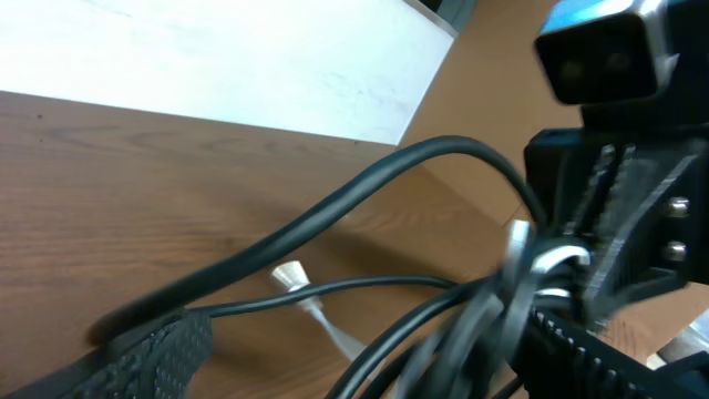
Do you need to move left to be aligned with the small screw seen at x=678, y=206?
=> no
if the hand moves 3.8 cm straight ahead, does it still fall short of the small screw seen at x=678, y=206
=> yes
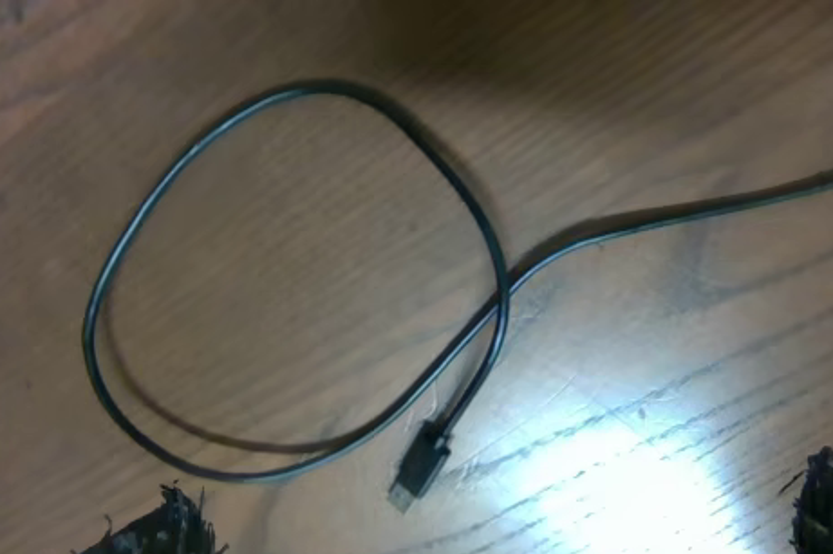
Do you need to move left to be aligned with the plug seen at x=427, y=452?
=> yes
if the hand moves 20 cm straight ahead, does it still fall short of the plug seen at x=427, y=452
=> no
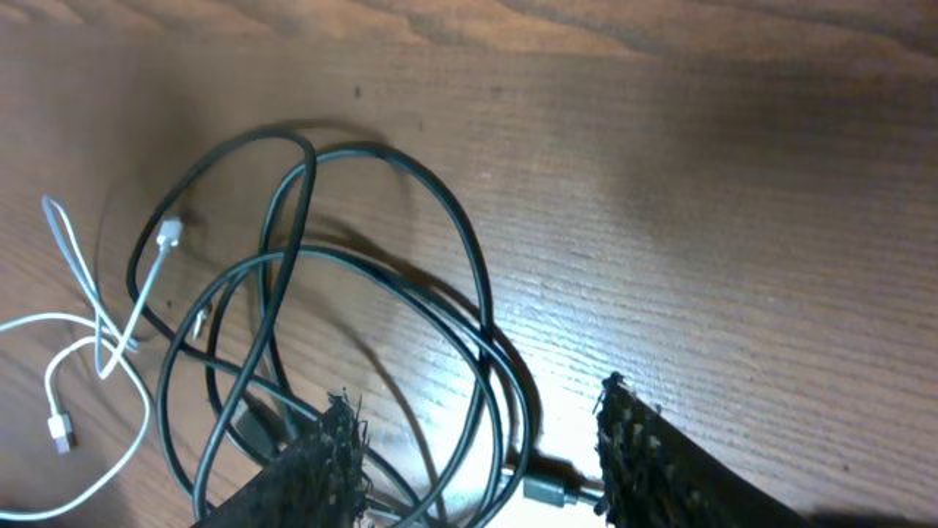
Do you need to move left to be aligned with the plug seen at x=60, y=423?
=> yes
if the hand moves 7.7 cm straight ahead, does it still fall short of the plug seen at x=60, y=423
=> yes
